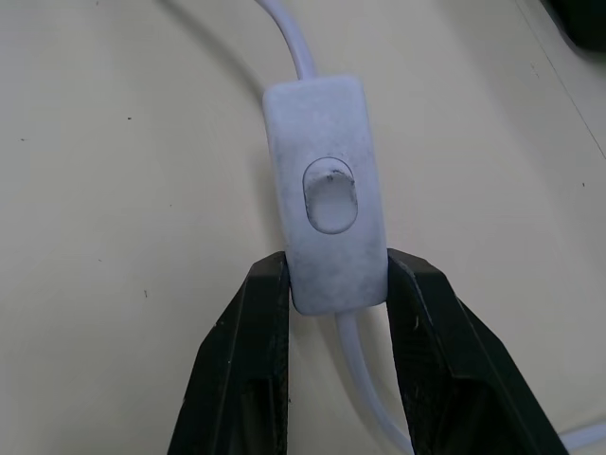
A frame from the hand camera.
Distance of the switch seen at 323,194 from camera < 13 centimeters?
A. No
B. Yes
B
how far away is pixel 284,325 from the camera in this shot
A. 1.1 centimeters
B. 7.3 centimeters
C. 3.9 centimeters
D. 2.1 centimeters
B
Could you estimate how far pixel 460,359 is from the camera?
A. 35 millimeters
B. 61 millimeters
B
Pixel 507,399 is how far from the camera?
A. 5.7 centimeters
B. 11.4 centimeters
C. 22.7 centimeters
A
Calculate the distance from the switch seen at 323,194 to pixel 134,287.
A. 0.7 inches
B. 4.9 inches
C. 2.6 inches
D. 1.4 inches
C
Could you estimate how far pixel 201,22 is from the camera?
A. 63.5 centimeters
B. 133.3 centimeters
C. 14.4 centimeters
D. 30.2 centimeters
C
